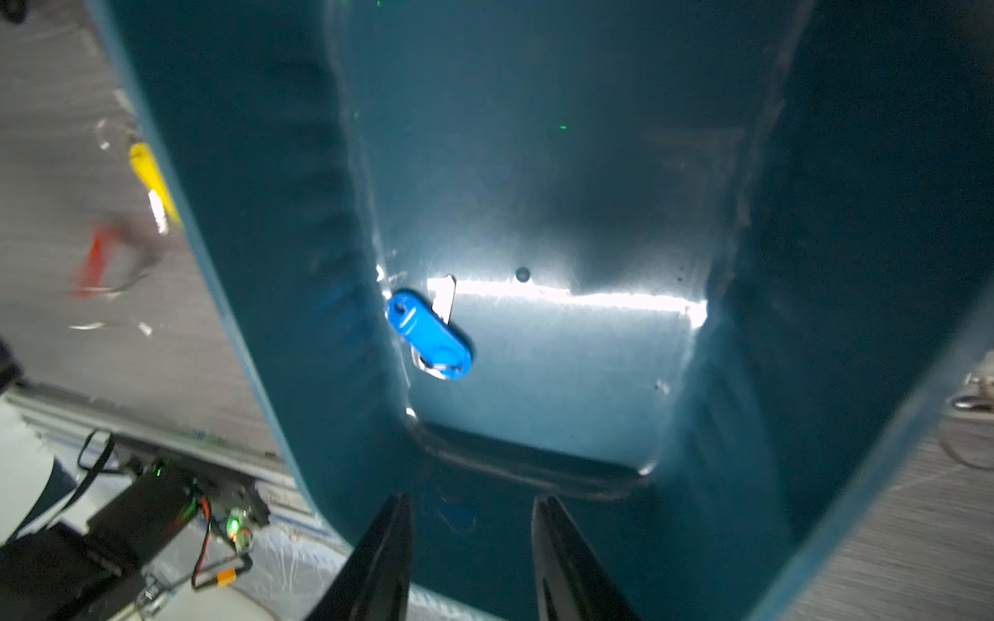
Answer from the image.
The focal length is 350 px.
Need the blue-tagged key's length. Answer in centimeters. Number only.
4.9
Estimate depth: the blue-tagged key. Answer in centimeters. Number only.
16.7
